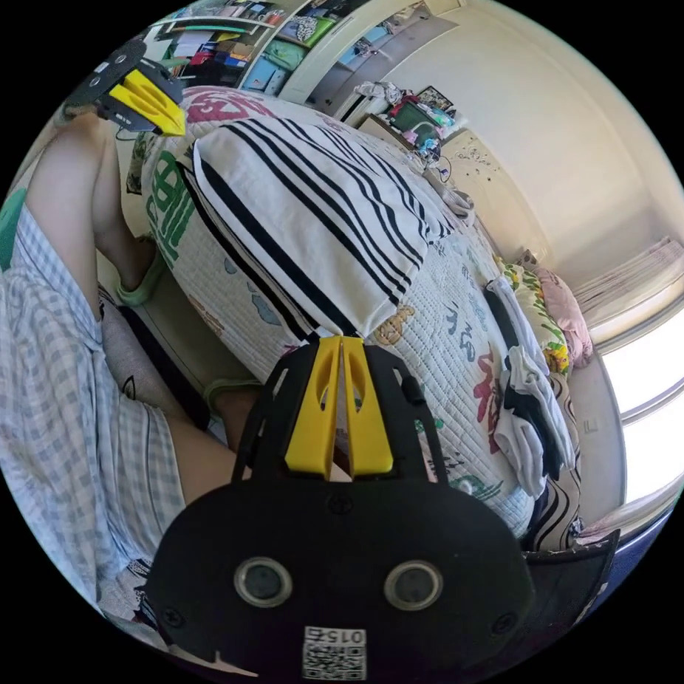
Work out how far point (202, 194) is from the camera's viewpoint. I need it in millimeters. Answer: 188 millimeters
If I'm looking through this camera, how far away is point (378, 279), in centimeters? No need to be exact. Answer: 27 centimeters
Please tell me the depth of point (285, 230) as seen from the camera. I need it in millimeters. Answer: 227 millimeters
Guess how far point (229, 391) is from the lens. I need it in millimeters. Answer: 478 millimeters
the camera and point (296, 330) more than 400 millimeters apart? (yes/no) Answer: no
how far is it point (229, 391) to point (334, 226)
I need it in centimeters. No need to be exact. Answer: 46 centimeters
